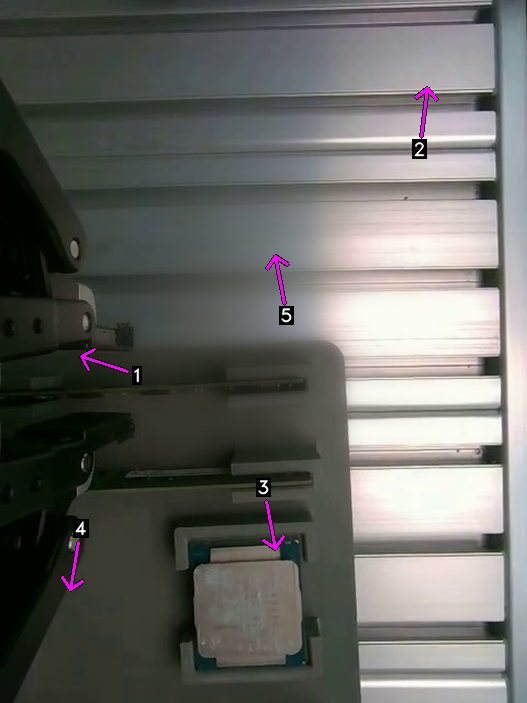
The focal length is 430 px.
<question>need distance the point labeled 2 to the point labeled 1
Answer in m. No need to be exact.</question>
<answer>about 0.20 metres</answer>
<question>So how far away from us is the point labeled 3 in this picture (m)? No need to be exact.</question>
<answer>about 0.17 metres</answer>
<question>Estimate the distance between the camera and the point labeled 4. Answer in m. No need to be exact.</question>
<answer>about 0.19 metres</answer>
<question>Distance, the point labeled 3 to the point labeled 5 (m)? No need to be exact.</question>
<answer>about 0.13 metres</answer>
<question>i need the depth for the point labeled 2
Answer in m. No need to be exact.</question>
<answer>about 0.20 metres</answer>
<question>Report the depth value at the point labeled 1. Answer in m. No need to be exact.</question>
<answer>about 0.19 metres</answer>
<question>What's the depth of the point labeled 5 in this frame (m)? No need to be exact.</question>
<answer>about 0.20 metres</answer>
